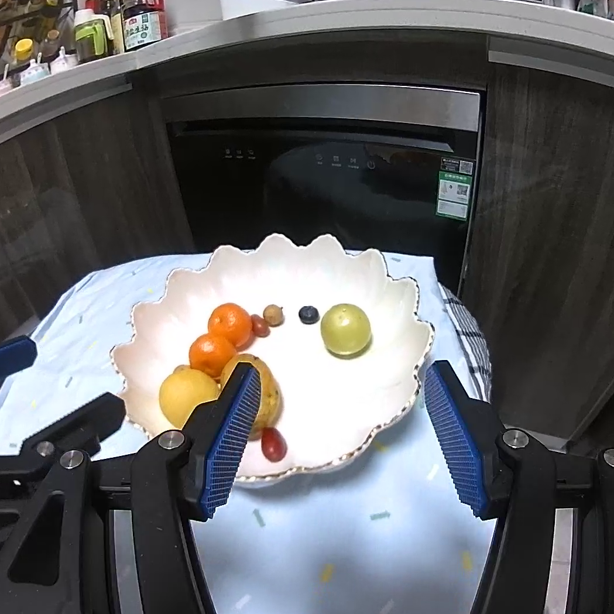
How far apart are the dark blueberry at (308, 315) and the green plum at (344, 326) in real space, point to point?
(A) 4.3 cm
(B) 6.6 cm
B
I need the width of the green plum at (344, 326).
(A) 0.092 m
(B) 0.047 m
B
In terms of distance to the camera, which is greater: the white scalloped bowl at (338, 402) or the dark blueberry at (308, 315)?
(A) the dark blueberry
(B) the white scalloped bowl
A
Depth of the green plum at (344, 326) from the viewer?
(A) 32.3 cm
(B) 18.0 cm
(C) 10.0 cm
A
